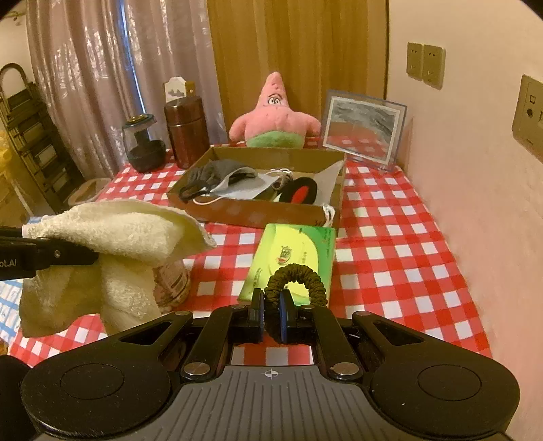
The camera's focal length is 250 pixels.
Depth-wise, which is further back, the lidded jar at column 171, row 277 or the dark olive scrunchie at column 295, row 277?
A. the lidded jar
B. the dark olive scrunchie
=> A.
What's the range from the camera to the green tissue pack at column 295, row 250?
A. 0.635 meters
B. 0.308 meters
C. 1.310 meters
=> B.
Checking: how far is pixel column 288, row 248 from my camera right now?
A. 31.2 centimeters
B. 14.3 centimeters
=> A.
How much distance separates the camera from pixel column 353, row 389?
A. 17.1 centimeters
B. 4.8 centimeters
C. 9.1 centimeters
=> B.
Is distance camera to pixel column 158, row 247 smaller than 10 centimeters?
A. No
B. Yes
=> A.
